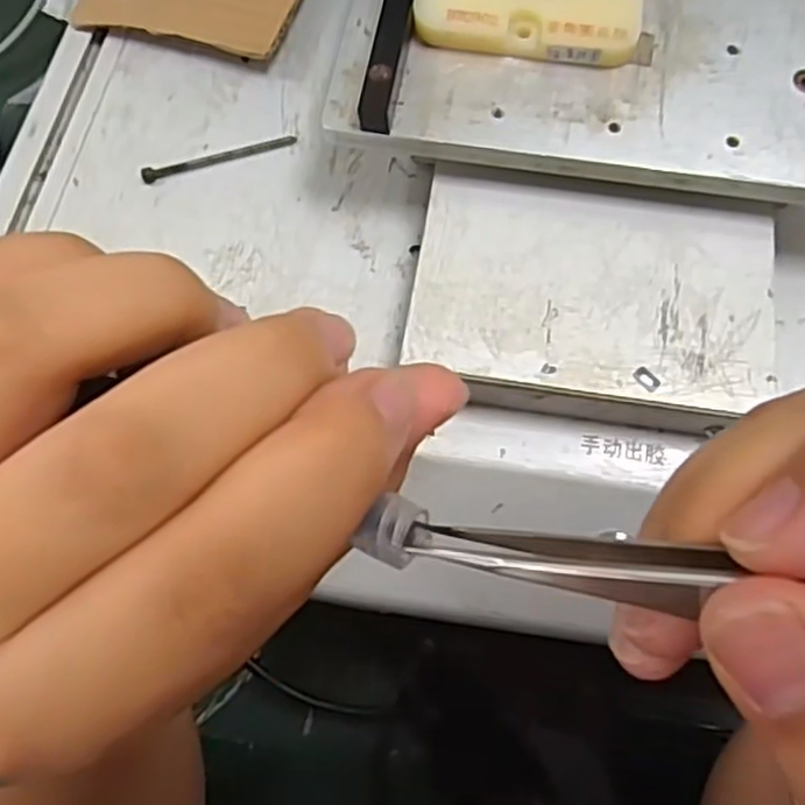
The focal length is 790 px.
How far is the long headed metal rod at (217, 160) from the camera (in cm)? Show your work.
Edge pixels: (140, 178), (296, 142)
True size ~ 6.2 cm
Apparent size = sqrt((296 - 140)**2 + (178 - 142)**2) = 160 px
Distance = focal length * true size / apparent size = 790 * 6.2 / 160 = 30.6 cm
